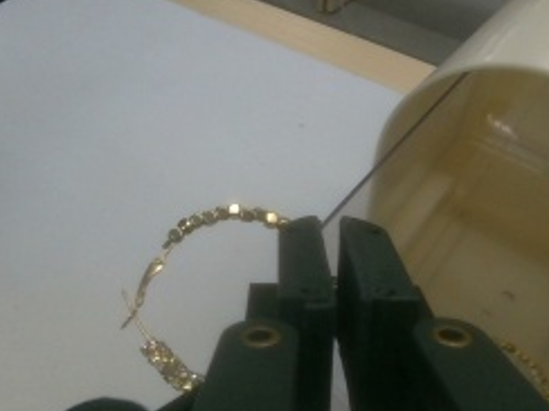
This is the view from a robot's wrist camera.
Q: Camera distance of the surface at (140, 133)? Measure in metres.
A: 0.428 metres.
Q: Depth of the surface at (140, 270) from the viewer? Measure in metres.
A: 0.335 metres.
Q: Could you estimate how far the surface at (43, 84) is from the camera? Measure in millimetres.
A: 473 millimetres.
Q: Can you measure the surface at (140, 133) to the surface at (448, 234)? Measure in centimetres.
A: 26.7 centimetres.
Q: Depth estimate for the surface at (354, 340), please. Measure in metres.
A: 0.078 metres.
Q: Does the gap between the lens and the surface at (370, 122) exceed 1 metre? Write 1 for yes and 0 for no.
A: 0
